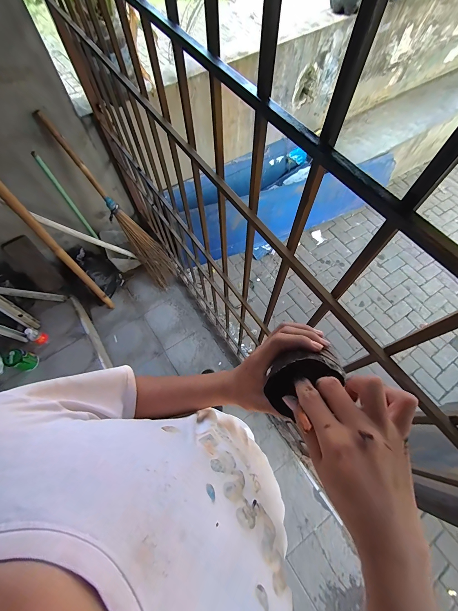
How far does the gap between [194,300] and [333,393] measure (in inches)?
59.75

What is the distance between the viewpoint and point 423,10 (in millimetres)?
1677

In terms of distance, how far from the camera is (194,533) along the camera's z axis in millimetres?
222

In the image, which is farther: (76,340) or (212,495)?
(76,340)

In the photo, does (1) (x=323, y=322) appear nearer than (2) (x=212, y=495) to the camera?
No

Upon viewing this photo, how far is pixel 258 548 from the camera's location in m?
0.26

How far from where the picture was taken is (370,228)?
2.14 meters

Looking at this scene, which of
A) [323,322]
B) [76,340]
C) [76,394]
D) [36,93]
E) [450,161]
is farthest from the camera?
[323,322]

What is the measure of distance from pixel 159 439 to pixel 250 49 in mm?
1830

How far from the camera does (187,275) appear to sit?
1593 mm

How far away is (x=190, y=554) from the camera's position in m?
0.21

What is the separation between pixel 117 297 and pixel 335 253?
5.467 feet

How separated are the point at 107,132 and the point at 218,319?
110.5cm

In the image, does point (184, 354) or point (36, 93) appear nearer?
point (36, 93)

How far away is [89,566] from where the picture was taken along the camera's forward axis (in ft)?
0.56

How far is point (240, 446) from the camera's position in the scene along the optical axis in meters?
0.38

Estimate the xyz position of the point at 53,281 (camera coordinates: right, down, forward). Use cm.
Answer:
(-102.3, -13.9, 151.7)

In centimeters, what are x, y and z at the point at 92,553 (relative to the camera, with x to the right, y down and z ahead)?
(-9.2, 16.6, 17.5)

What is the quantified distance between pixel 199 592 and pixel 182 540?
33 mm

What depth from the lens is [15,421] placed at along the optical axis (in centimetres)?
23.1

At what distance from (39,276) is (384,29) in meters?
2.59

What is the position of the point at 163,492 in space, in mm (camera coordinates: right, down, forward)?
(-59, 166, 232)

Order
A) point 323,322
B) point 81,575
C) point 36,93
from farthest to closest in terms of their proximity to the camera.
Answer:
point 323,322
point 36,93
point 81,575
